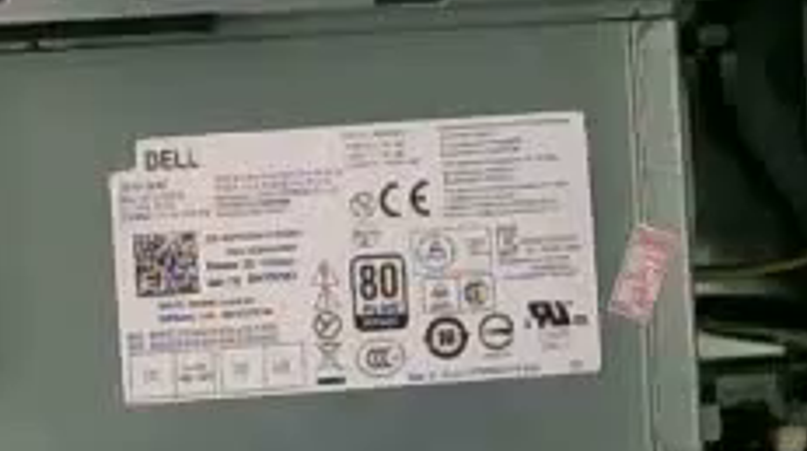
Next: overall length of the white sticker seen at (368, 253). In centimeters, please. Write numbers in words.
eight centimetres
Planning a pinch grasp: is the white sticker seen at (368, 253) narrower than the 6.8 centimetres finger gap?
yes
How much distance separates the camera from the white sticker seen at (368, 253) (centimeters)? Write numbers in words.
twenty-two centimetres
